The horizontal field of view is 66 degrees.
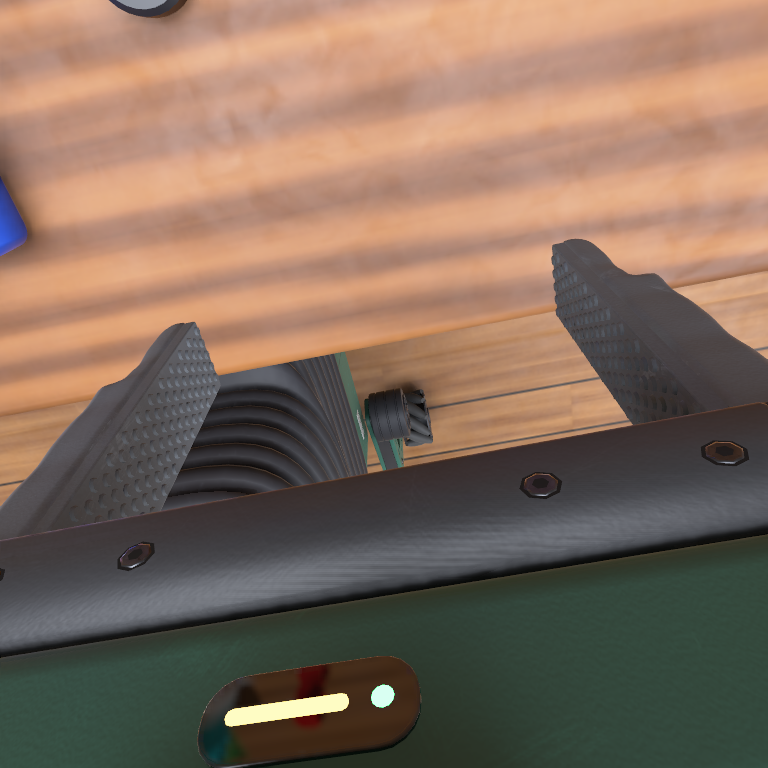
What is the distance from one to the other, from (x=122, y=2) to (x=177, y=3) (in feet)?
0.085

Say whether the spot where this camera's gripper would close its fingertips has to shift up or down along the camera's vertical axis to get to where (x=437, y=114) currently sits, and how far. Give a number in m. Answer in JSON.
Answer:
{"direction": "up", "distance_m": 0.129}

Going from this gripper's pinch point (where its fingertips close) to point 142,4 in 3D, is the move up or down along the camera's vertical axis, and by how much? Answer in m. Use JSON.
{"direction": "up", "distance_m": 0.165}

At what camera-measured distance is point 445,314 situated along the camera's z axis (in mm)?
384

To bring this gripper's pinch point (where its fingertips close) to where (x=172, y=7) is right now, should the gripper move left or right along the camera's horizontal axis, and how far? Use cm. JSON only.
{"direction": "left", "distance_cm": 10.2}

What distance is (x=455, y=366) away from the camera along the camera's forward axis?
1.283 metres

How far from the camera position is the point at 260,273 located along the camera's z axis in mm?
369

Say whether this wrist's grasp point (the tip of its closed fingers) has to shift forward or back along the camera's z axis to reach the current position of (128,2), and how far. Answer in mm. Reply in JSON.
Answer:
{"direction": "forward", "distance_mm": 101}

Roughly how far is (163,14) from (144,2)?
0.033 feet

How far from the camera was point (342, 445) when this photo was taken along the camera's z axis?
32.25 inches

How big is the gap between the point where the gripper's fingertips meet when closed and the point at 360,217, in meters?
0.186

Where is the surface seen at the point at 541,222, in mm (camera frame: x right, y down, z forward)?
(95, -98, 355)

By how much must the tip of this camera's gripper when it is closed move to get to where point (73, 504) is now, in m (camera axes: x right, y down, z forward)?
(-0.056, 0.043, -0.074)

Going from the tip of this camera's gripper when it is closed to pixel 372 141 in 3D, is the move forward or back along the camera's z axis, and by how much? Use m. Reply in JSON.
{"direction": "forward", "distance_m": 0.147}

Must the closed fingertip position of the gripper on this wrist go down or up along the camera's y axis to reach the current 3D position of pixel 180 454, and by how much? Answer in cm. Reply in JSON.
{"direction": "down", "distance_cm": 3.9}

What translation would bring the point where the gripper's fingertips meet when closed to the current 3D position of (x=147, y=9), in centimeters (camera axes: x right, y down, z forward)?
(-11.4, -16.3, 10.3)

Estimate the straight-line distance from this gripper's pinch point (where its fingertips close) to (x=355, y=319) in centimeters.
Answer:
20.2

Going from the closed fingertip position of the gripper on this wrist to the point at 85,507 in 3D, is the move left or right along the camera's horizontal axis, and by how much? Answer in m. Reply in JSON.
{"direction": "left", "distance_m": 0.055}

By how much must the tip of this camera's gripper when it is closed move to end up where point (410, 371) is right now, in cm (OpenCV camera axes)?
(6.1, -0.7, 110.4)
